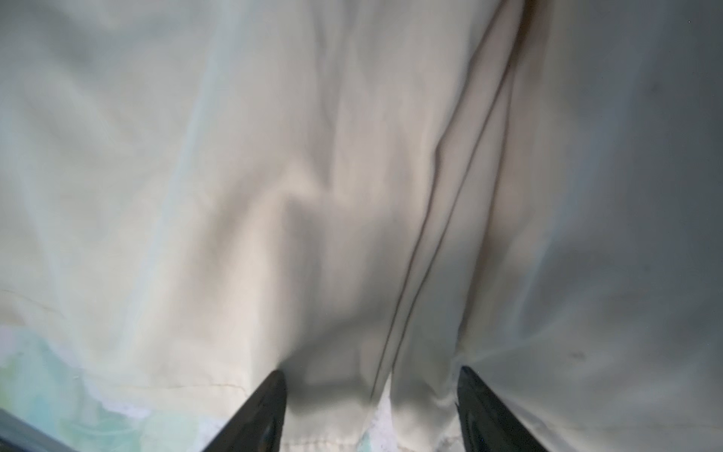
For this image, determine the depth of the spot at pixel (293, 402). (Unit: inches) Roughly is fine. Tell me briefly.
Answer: Depth: 4 inches.
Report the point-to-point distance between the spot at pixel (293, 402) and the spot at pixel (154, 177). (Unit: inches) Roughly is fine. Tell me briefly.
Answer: ~4 inches
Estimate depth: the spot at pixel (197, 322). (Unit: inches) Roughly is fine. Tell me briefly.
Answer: Close to 4 inches.
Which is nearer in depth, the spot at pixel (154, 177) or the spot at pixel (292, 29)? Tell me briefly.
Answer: That's the spot at pixel (292, 29).
